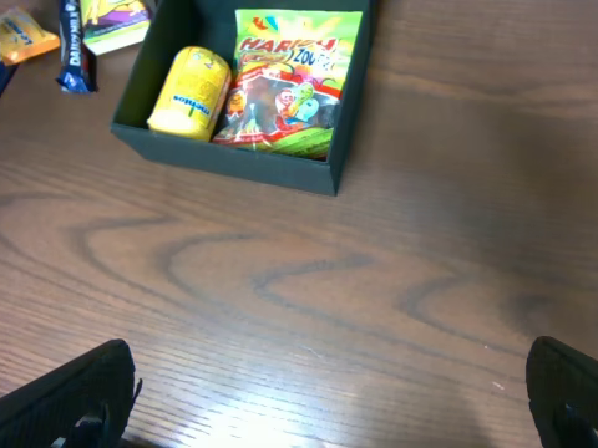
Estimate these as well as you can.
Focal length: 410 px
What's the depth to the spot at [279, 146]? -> That's 37.7 cm.
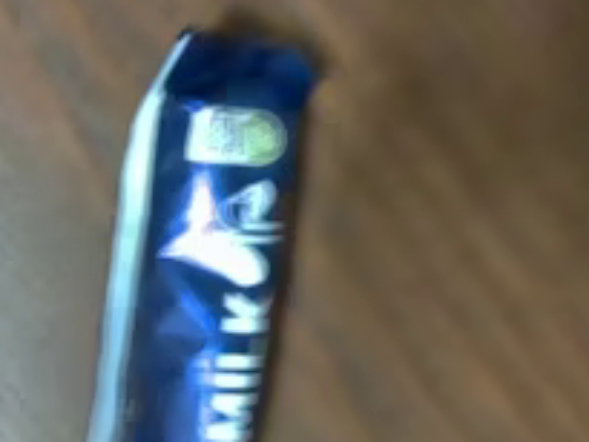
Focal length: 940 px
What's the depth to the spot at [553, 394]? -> That's 22.5 cm.
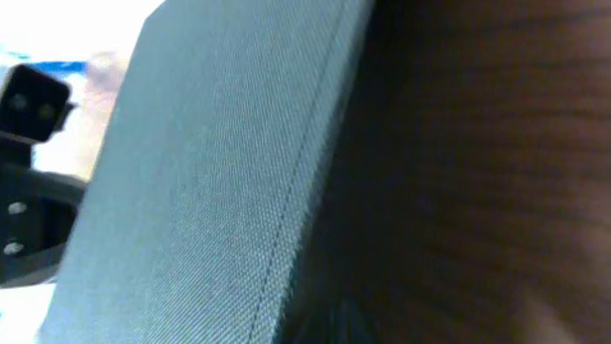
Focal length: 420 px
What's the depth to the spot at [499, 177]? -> That's 11.2 cm.
